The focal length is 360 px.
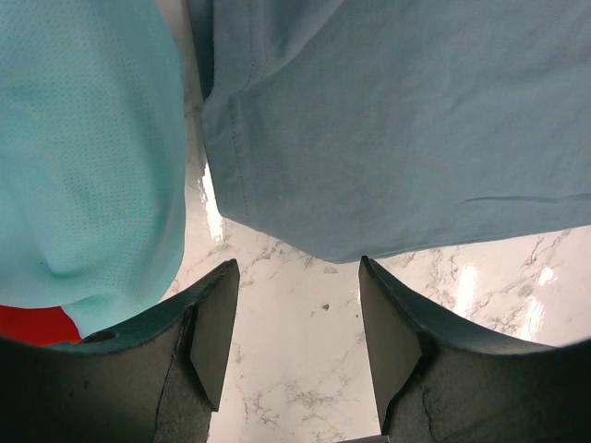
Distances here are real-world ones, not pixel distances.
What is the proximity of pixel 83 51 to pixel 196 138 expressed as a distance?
0.097 m

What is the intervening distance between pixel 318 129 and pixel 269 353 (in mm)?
179

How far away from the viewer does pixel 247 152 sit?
0.652 ft

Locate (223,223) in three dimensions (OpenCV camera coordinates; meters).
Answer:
(-0.047, 0.001, 0.223)

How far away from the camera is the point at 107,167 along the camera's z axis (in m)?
0.118

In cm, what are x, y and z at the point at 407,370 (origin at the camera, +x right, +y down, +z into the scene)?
(2.5, 3.4, 8.3)

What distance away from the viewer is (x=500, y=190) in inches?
9.33

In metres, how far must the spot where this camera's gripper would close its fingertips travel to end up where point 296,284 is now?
0.108

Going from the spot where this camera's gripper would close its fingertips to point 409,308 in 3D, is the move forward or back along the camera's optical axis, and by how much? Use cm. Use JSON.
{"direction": "back", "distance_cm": 5.6}

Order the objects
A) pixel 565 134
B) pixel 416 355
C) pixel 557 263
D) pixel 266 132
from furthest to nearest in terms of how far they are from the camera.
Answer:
pixel 557 263, pixel 565 134, pixel 266 132, pixel 416 355

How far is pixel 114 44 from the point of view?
105 mm

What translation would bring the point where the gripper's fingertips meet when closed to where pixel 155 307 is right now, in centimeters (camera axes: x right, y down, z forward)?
(-3.7, 0.4, -5.4)

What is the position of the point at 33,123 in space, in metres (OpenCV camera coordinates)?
(-0.076, -0.028, 0.102)

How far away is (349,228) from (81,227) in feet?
0.506

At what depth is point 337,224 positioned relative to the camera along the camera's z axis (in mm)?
231

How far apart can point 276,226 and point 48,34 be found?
0.479ft

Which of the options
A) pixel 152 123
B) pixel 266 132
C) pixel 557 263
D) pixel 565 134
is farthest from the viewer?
pixel 557 263

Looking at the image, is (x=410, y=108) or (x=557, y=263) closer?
(x=410, y=108)

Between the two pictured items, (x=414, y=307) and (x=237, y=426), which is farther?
(x=237, y=426)

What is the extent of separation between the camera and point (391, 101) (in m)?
0.199

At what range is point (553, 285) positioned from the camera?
290mm

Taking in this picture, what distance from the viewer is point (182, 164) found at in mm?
149

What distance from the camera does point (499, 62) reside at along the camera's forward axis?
0.197 metres

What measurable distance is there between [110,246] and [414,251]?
193 mm

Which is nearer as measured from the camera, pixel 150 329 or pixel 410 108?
pixel 150 329

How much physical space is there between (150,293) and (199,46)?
0.381ft

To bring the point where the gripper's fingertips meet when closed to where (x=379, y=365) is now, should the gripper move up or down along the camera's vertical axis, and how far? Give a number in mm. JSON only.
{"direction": "down", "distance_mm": 27}
